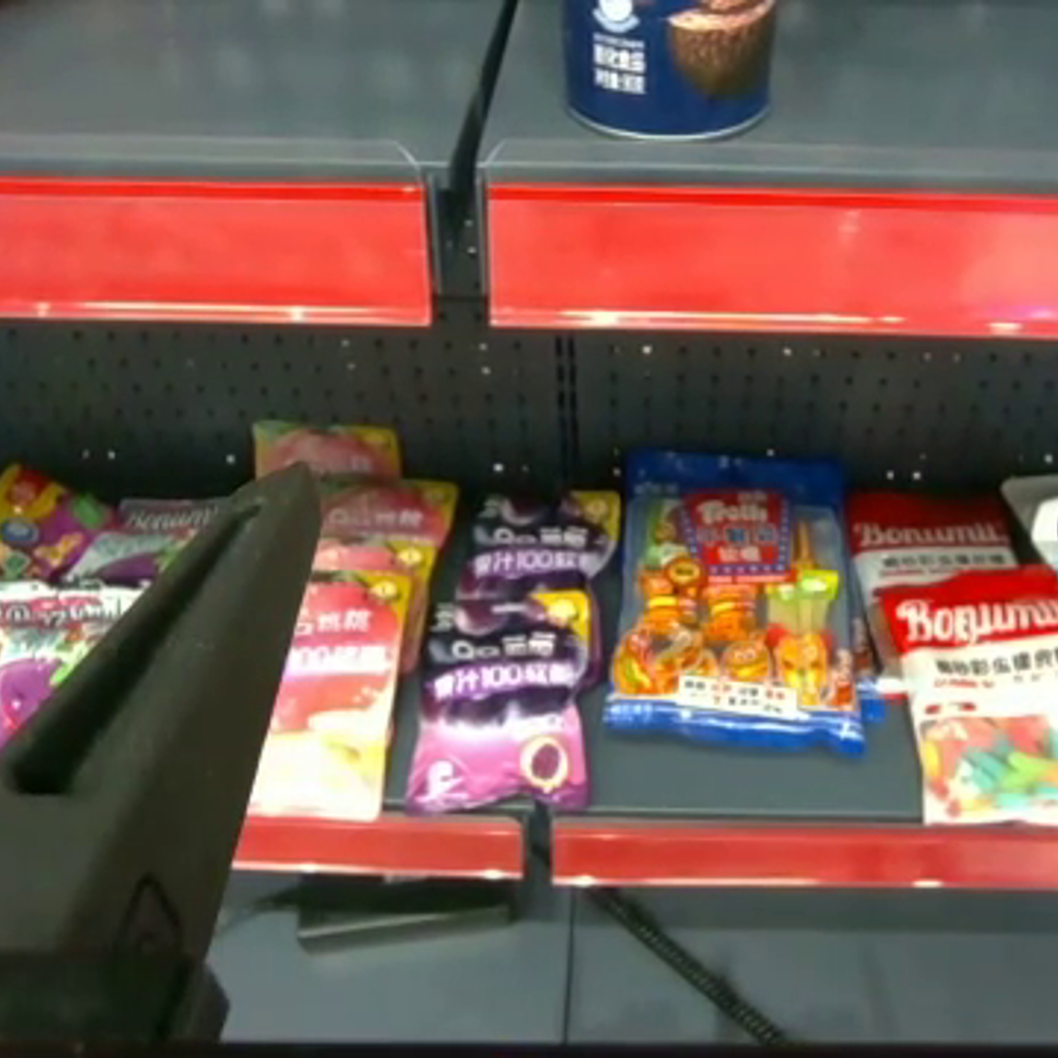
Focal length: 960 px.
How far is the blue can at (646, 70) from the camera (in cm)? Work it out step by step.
Physical size: about 5.9 cm
Edges: (568, 70), (768, 70)
Size in the image = 768 - 568 = 200 px
Depth = focal length * physical size / size in the image = 960 * 5.9 / 200 = 28.3 cm
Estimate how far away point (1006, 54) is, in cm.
33.5
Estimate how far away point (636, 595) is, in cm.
61.5
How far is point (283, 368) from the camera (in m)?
0.688
